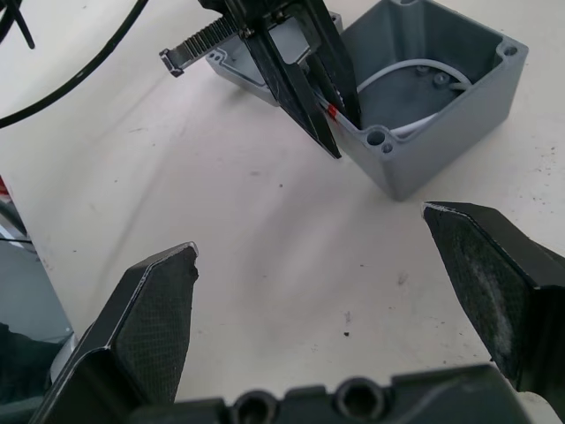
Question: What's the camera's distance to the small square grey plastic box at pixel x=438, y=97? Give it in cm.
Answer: It's about 17.8 cm away.

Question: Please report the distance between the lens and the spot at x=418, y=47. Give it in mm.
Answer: About 182 mm from the camera.

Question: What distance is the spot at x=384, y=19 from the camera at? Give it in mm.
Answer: Looks like 176 mm.

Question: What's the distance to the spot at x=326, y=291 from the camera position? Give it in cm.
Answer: Depth: 15.8 cm.

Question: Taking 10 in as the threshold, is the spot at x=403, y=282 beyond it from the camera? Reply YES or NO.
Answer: NO

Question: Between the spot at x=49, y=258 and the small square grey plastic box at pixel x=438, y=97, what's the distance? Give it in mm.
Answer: Straight line: 244 mm.

